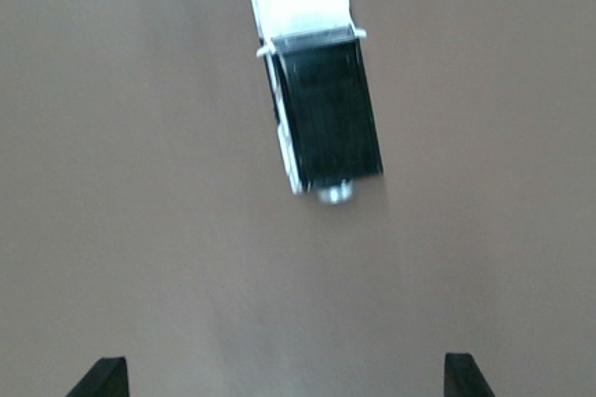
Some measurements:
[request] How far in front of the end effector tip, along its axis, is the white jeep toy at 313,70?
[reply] Around 11 cm to go.
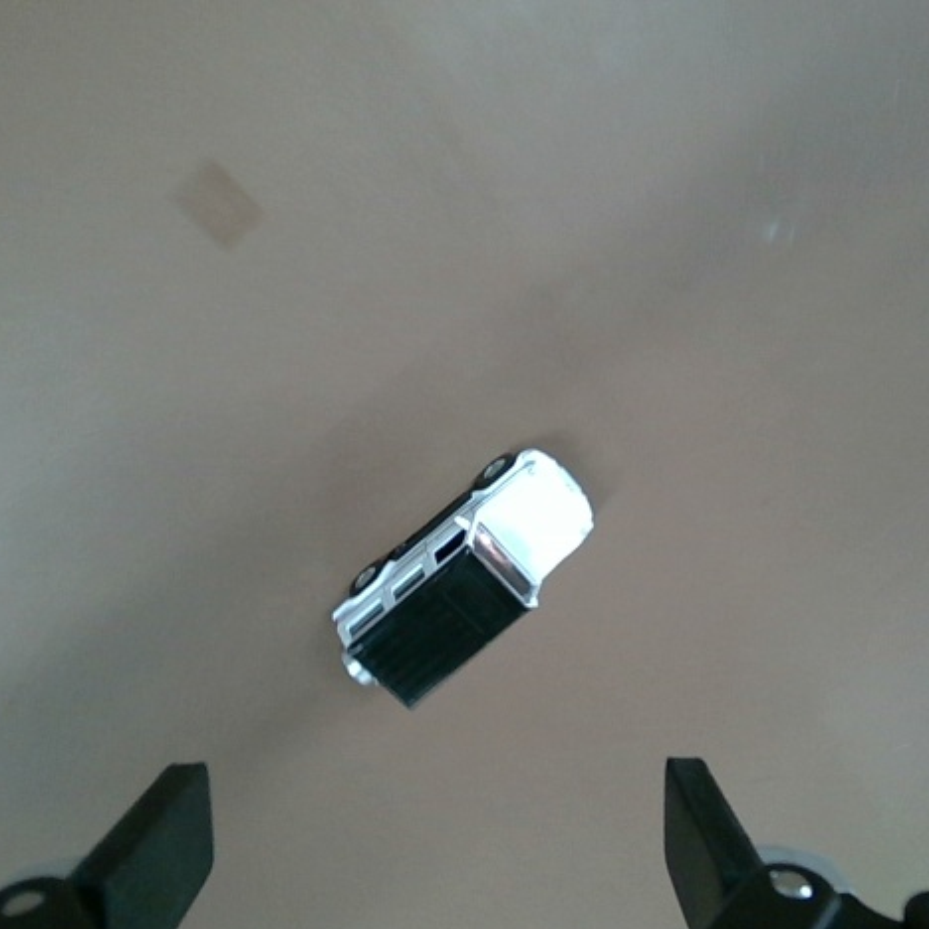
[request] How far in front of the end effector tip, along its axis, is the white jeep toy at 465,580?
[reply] Around 17 cm to go.
